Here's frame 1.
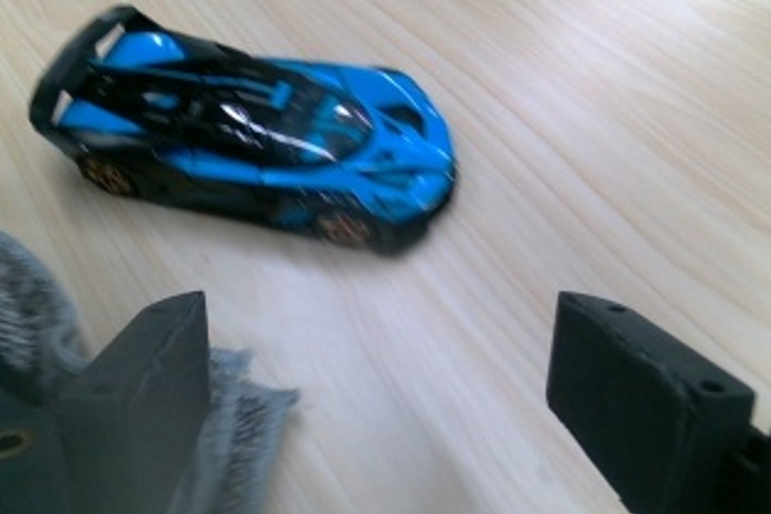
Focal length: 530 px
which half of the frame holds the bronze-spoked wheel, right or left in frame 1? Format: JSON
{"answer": "left"}
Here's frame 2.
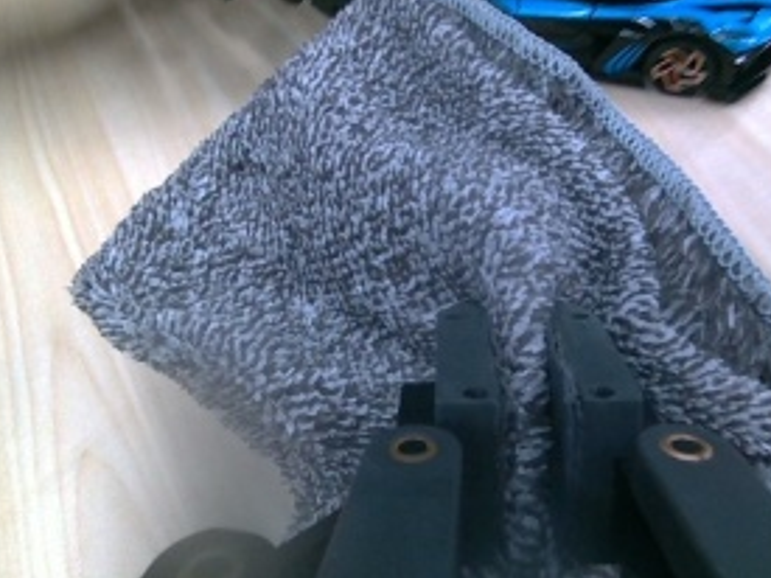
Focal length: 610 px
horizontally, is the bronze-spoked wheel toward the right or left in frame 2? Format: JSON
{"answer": "right"}
